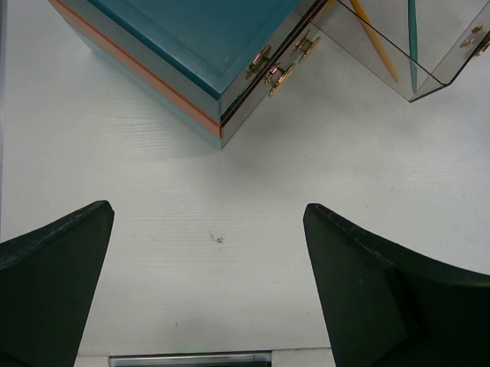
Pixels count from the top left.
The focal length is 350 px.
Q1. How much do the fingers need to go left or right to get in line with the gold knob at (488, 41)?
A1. Right by 264 mm.

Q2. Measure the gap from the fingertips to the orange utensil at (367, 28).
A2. 269 mm.

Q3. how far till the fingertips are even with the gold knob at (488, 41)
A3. 225 mm.

